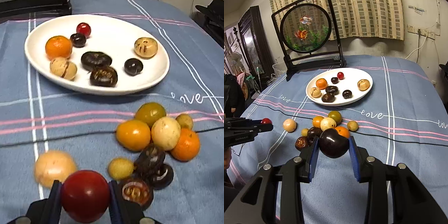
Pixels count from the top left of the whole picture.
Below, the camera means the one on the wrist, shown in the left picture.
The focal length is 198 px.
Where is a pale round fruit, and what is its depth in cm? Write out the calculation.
Position in the image: (54, 169)
Endpoints: (33, 177), (72, 157)
Size in the image = √((72 - 33)² + (177 - 157)²) = 44 px
True size ≈ 4.6 cm
Depth = focal length · true size / size in the image = 198 · 4.6 / 44 = 20.7 cm
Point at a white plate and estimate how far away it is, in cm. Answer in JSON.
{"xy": [121, 38], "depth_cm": 37.7}
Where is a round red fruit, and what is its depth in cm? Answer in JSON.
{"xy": [85, 196], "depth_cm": 10.4}
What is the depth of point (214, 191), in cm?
21.4
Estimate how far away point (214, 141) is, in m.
0.261
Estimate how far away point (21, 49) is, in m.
0.337
